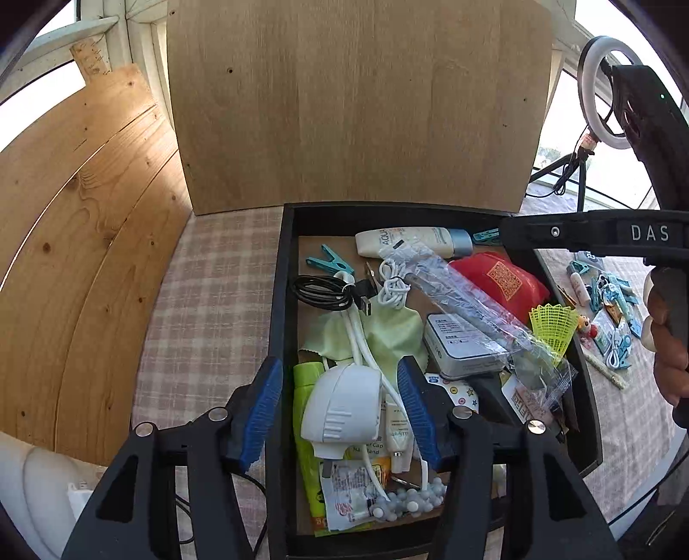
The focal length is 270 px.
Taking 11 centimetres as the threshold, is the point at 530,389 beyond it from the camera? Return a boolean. true
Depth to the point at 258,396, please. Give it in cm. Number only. 8.4
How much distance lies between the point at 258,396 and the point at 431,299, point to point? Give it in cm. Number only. 20.4
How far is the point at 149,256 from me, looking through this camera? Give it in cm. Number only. 26.2
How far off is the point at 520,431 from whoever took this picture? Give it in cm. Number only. 6.1
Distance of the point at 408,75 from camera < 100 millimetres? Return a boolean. false
